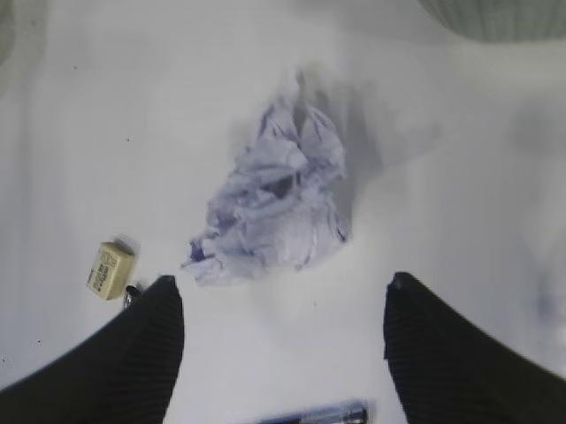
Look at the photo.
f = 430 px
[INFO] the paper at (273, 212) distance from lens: 204 millimetres
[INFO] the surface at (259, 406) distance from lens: 250 millimetres
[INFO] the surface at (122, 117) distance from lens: 303 millimetres
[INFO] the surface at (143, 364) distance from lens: 88 millimetres
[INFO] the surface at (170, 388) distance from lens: 107 millimetres
